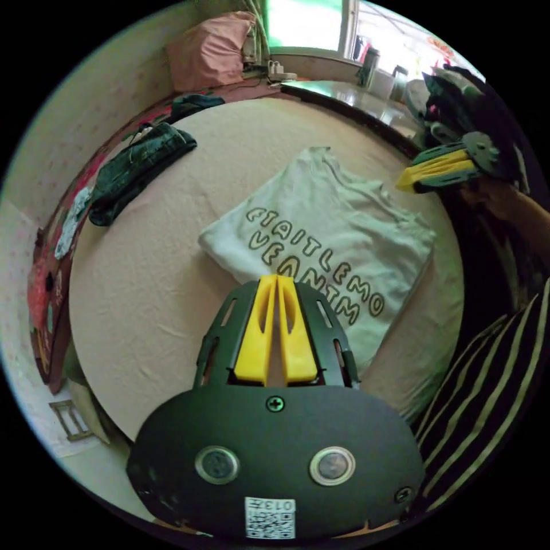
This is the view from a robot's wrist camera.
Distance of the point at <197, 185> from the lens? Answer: 21.7cm.
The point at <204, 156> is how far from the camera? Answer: 23.5cm.
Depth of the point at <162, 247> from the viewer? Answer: 19.5cm.
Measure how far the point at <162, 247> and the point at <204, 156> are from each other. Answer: 19.5cm.
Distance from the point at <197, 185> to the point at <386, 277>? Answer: 30.7cm.
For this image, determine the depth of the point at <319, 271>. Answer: 17.1cm.
